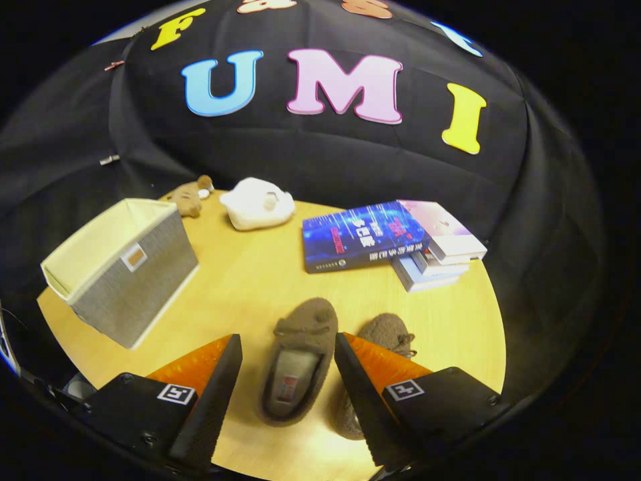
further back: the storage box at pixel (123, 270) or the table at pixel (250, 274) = The table
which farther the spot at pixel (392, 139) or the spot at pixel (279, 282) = The spot at pixel (392, 139)
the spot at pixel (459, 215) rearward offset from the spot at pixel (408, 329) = 0.372 metres
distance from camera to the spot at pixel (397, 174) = 0.670 metres
